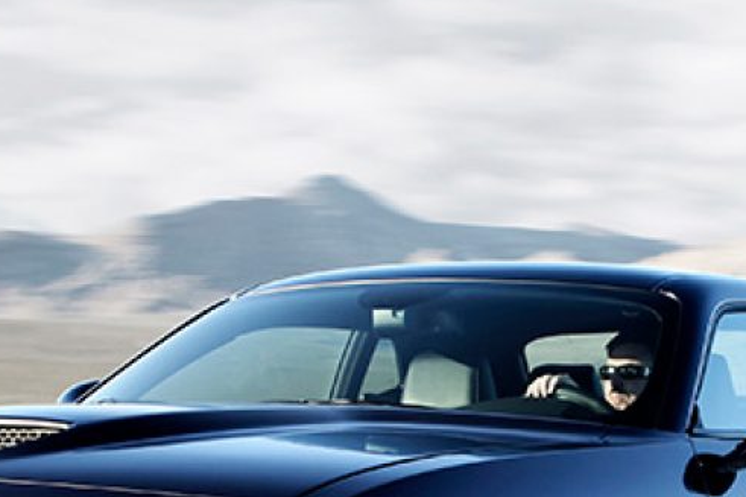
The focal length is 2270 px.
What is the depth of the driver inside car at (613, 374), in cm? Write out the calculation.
Edges: (527, 396), (645, 337)
Physical span ≈ 29.8 cm
Span in pixels = √((645 - 527)² + (396 - 337)²) = 132 px
Depth = focal length · physical span / span in pixels = 2270 · 29.8 / 132 = 512.5 cm
